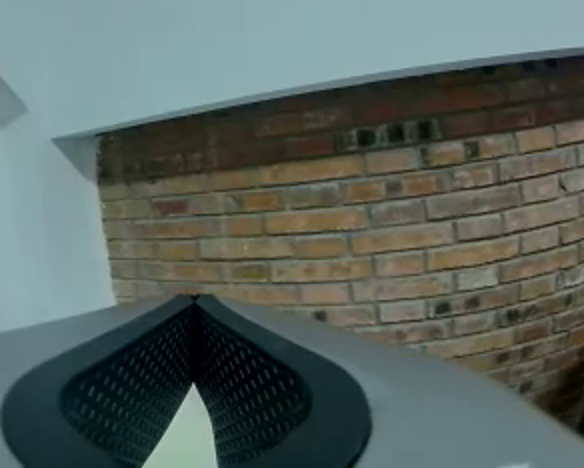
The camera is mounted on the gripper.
### Range to the point at (165, 267)?
A. 50 cm B. 21 cm C. 78 cm D. 32 cm
C

### Find which of the point at (435, 25) and the point at (483, 175) lies farther from the camera.
A. the point at (435, 25) B. the point at (483, 175)
B

### Please compare the point at (445, 15) and the point at (267, 111) and say which is nearer to the camera.
A. the point at (445, 15) B. the point at (267, 111)
A

